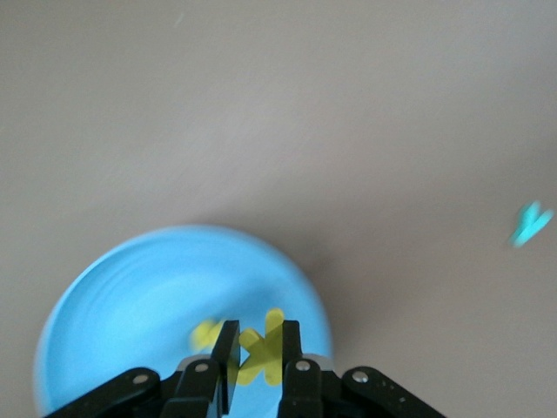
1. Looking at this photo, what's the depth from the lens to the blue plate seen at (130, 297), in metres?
0.242
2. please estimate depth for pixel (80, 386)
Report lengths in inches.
9.3
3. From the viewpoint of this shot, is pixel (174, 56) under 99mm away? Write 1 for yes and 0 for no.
0
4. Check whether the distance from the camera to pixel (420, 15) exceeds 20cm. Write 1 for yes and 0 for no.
1
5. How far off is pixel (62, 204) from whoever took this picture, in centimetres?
24.1
